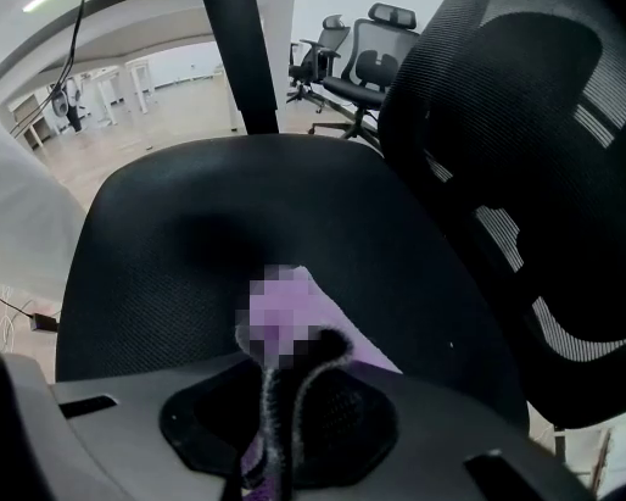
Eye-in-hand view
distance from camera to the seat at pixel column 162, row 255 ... 0.120 metres
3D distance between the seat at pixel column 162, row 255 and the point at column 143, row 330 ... 0.061 metres
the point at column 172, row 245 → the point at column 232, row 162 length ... 0.114 metres
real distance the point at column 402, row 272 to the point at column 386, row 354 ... 0.076 metres
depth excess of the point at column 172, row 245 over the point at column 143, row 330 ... 0.037 metres
